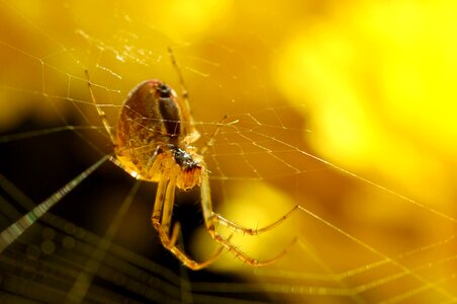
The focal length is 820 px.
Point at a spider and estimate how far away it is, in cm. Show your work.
Position in the image: (170, 161)
Edge pixels: (87, 72), (251, 264)
Span in the image = sqrt((251 - 87)^2 + (264 - 72)^2) = 253 px
Actual span: about 1.9 cm
Depth = focal length * actual span / span in the image = 820 * 1.9 / 253 = 6.2 cm
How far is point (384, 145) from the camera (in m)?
0.07
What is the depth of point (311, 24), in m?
0.07
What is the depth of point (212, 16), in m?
0.07
